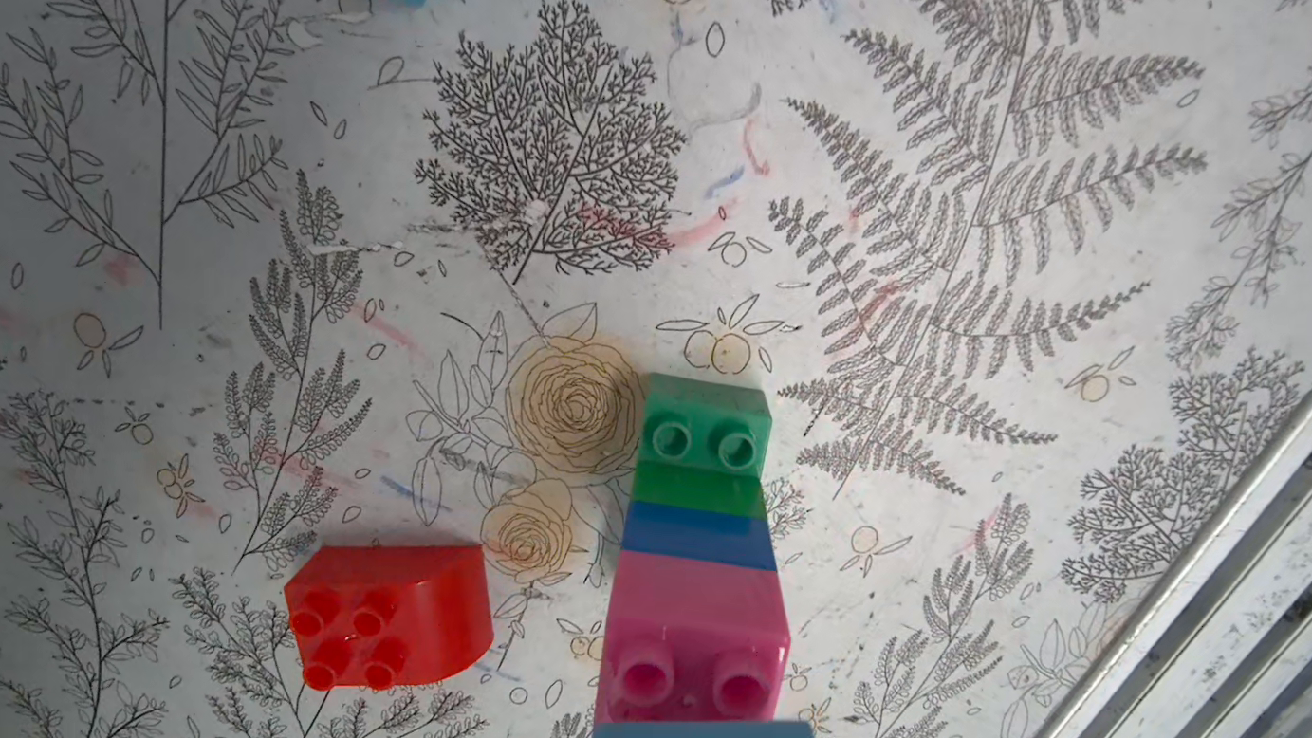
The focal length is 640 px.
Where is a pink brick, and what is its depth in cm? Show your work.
Pixel: (700, 638)
Edge pixels: (606, 635), (784, 660)
Span in pixels = sqrt((784 - 606)**2 + (660 - 635)**2) = 180 px
Actual span ~ 3.0 cm
Depth = focal length * actual span / span in pixels = 640 * 3.0 / 180 = 10.7 cm
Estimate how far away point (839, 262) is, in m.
0.163
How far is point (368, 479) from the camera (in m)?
0.182
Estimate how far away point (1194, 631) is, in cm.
20.4
